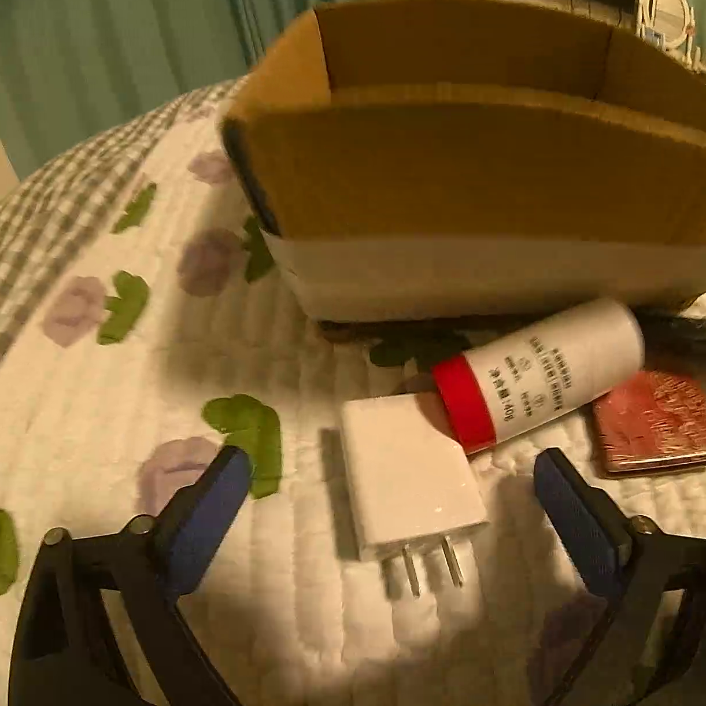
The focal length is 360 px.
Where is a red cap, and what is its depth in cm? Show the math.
Location: (467, 412)
Endpoints: (448, 359), (481, 449)
Apparent size = √((481 - 448)² + (449 - 359)²) = 96 px
Physical size ≈ 3.3 cm
Depth = focal length · physical size / apparent size = 360 · 3.3 / 96 = 12.4 cm
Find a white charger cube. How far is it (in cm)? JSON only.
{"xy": [412, 485], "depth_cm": 10.3}
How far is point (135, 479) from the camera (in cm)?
10.2
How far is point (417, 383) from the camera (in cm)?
14.8
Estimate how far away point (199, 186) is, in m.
0.20
